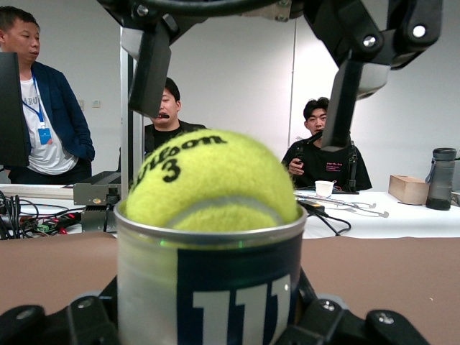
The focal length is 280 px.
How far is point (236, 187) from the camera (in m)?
0.098
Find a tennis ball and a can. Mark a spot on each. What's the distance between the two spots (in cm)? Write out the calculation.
Tennis ball: pixel (210, 180), depth ≈ 9.7 cm
Can: pixel (194, 287), depth ≈ 8.4 cm
Difference across the image ≈ 3.3 cm
Depth difference = 9.7 − 8.4 = 1.3 cm
Straight-line distance = √(difference across the image² + depth difference²) = √(3.3² + 1.3²) = 3.5 cm
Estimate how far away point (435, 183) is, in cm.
108.8
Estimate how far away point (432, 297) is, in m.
0.444
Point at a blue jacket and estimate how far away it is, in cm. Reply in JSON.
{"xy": [67, 120], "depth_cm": 152.7}
